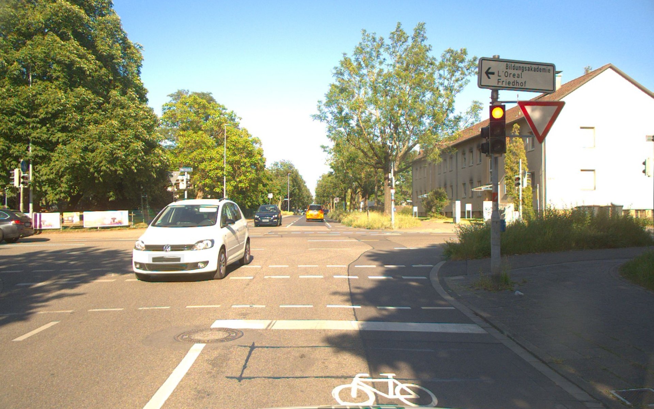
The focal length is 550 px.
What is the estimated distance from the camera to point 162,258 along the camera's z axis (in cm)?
1078

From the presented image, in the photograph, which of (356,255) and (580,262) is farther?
(356,255)

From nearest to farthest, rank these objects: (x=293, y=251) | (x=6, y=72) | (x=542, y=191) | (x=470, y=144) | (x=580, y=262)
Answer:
(x=580, y=262) < (x=293, y=251) < (x=6, y=72) < (x=542, y=191) < (x=470, y=144)

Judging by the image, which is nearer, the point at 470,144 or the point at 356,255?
the point at 356,255

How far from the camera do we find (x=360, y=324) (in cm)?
693

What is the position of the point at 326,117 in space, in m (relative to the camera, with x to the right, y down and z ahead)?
(-0.44, -5.60, 38.60)

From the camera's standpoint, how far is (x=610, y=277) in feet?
31.4

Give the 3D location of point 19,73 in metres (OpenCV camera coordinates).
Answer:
(-16.01, -6.21, 28.17)

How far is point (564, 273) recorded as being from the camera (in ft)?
33.7

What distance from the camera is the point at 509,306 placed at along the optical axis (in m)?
8.03

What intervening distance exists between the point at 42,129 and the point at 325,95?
18.1 metres

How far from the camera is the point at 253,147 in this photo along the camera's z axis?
2071 inches

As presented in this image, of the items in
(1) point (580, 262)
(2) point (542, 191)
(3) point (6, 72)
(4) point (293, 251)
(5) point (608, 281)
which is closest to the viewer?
(5) point (608, 281)

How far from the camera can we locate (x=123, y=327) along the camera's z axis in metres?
6.86

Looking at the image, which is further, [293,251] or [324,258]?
[293,251]

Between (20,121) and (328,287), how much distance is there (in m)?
25.3

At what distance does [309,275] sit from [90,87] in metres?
25.2

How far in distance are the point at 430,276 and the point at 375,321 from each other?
467cm

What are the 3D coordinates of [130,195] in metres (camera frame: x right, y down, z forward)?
(-11.82, -0.31, 32.19)

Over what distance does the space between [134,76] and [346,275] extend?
26676 mm

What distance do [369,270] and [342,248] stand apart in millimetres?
5946

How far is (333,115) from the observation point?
3892 centimetres

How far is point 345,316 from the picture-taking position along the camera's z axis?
294 inches
